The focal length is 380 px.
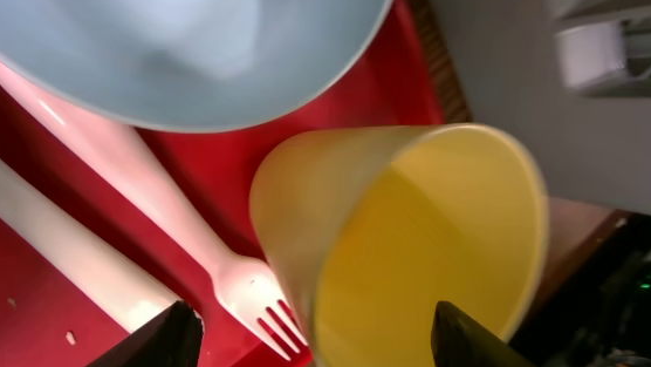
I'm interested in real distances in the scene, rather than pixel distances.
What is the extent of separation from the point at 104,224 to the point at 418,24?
156 mm

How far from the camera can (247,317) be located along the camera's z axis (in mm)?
172

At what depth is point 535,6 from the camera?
0.451ft

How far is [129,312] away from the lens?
0.143 metres

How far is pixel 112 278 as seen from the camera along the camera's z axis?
0.450 ft

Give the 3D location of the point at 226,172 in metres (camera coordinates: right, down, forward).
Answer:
(-0.041, -0.004, 0.156)

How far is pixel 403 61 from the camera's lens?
0.161 m

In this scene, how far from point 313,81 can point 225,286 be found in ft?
0.318

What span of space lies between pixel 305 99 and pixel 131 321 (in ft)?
0.359

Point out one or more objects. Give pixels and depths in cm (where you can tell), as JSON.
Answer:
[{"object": "small yellow cup", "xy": [411, 256]}, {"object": "white fork", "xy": [253, 303], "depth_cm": 17.1}, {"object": "white spoon", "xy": [22, 228], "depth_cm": 11.7}]

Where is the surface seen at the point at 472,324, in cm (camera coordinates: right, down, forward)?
(3.0, 2.9, 7.8)

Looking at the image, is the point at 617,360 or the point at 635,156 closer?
the point at 635,156

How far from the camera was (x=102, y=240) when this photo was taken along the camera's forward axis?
0.136 m

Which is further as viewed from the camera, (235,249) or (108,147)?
(235,249)

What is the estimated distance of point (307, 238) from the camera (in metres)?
0.099

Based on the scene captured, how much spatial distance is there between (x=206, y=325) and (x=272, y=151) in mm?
82

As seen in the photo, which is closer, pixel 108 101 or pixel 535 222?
pixel 108 101

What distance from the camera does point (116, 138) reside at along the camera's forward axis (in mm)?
131
